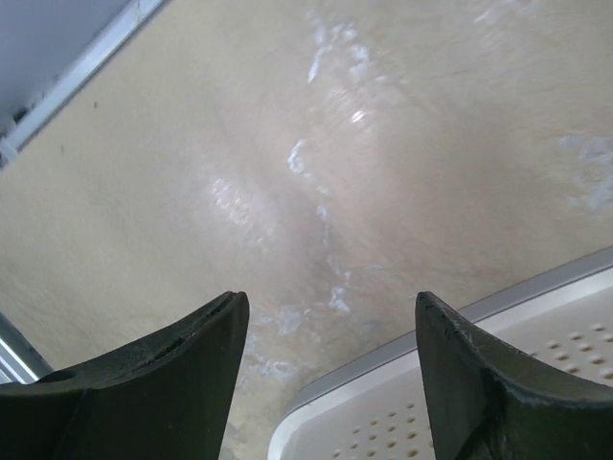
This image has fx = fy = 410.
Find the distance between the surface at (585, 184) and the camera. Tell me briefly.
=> The surface at (585, 184) sits about 20 cm away.
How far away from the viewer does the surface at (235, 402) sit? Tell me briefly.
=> Around 28 cm.
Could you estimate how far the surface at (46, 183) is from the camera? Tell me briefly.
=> Around 28 cm.
